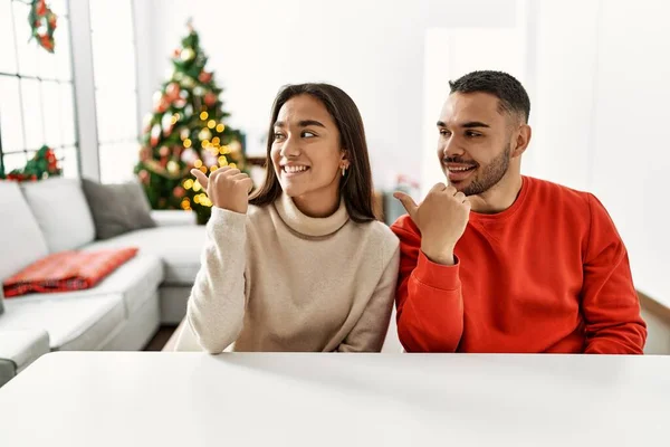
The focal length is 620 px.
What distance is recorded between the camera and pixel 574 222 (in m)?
1.47

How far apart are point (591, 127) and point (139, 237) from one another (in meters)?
2.78

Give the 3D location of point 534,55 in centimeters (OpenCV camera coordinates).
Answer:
(118, -99, 363)

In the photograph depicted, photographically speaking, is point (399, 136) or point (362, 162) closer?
point (362, 162)

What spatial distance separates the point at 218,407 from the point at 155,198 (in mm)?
4558

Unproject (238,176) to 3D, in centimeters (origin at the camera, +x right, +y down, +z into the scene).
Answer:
(-19, -9, 123)

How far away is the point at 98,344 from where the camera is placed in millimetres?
2443

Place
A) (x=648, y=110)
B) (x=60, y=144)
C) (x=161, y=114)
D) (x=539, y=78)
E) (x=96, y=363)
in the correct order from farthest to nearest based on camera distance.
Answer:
(x=161, y=114)
(x=60, y=144)
(x=539, y=78)
(x=648, y=110)
(x=96, y=363)

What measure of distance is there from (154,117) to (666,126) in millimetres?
4067

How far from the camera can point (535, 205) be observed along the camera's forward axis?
150cm

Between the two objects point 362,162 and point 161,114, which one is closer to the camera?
point 362,162

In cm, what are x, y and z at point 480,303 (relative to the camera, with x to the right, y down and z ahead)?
(33, 18, 140)

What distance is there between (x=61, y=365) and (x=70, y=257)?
220cm

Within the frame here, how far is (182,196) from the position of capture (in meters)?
5.20

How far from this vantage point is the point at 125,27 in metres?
5.75

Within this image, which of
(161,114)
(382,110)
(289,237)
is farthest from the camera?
(382,110)

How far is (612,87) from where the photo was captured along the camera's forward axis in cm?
272

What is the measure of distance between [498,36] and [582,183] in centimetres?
275

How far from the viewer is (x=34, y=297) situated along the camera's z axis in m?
2.61

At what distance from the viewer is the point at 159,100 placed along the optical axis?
5.20 meters

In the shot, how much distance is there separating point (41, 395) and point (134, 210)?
346cm

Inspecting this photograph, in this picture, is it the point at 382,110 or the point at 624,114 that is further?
the point at 382,110

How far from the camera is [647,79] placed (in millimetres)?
2391
